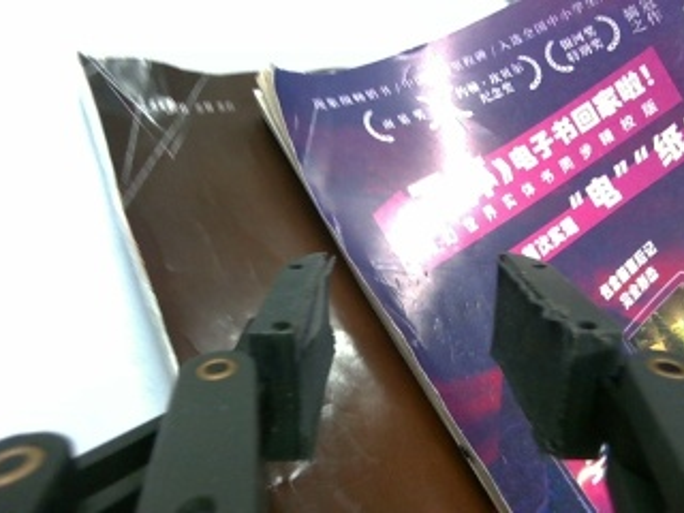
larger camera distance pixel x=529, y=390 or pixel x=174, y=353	Pixel x=174, y=353
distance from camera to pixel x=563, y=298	7 cm
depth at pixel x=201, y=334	12 cm
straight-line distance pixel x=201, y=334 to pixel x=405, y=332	6 cm
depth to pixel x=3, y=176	14 cm
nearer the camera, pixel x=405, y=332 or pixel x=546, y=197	Pixel x=405, y=332
